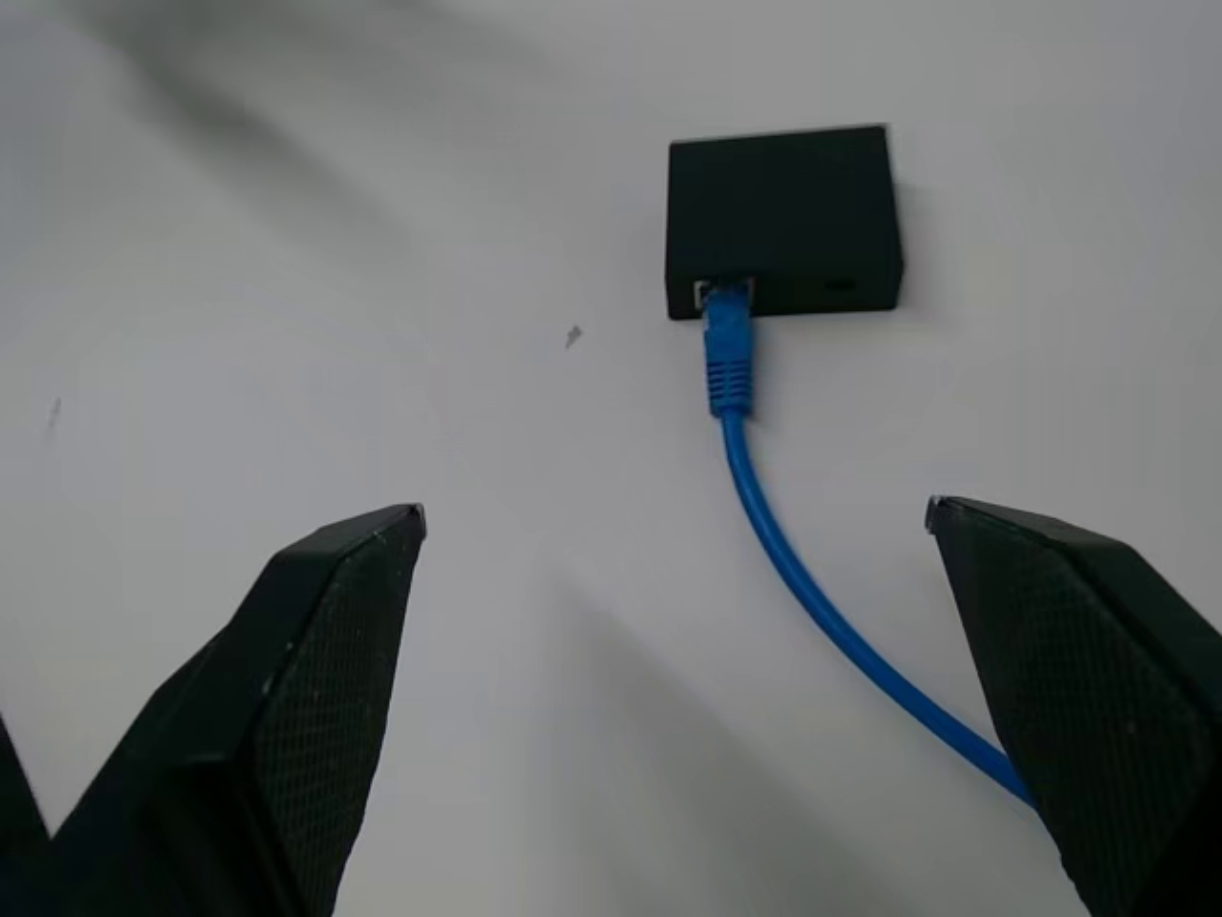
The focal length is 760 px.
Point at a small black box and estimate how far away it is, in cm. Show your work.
Location: (791, 211)
Edges: (668, 227), (897, 217)
Size in pixels = √((897 - 668)² + (227 - 217)²) = 229 px
True size ≈ 5.4 cm
Distance from the camera = focal length × true size / size in pixels = 760 × 5.4 / 229 = 17.9 cm
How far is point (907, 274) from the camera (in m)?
0.19
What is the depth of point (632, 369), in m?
0.19
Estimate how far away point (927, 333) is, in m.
0.18
